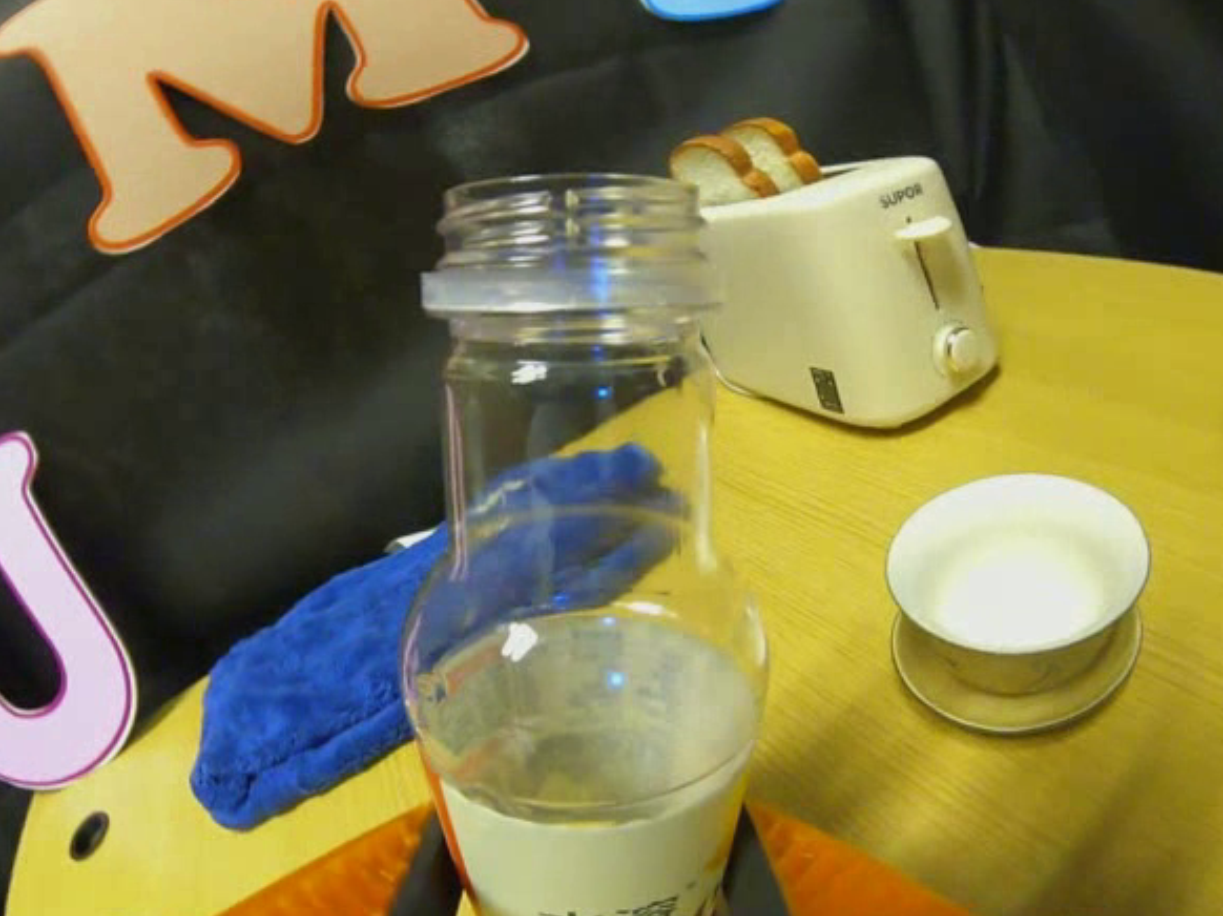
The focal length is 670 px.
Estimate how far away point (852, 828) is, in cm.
17.9
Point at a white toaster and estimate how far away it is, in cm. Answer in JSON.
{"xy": [845, 335], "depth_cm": 31.9}
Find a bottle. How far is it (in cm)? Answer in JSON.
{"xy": [585, 639], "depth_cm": 8.6}
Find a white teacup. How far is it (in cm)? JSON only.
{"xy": [1024, 549], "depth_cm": 19.0}
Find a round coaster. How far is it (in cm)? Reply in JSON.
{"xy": [995, 713], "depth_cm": 17.7}
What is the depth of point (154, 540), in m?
0.417
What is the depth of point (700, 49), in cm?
40.5
